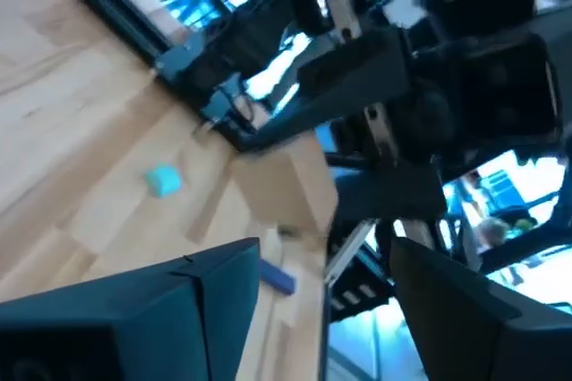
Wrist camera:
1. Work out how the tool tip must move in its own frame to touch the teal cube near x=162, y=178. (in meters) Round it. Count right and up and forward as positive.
(-0.17, -0.07, 0.29)
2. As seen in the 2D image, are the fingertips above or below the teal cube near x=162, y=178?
below
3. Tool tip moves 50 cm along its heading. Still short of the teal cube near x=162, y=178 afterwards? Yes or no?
no
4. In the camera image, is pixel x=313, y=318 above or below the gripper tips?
below
